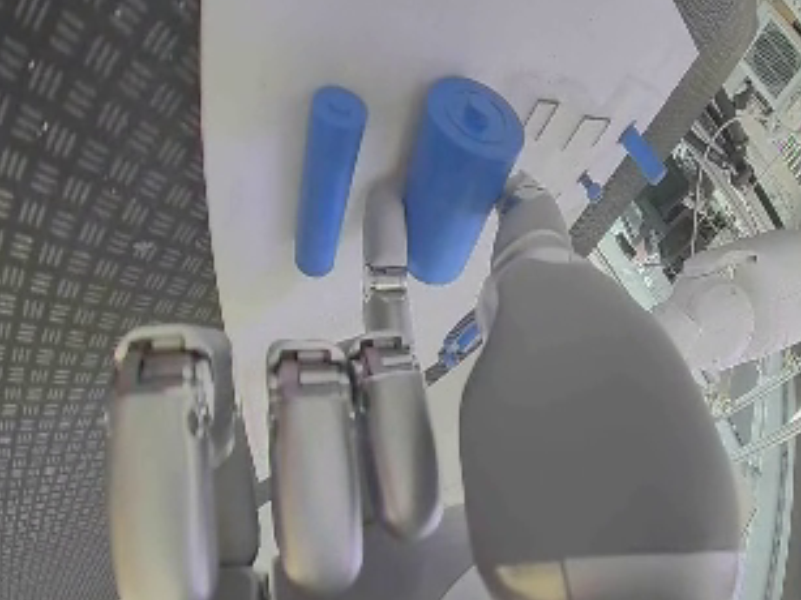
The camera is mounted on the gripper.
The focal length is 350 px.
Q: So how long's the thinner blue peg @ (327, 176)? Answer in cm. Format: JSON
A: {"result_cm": 4.7}
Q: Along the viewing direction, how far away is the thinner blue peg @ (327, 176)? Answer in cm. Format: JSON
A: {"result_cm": 8.3}
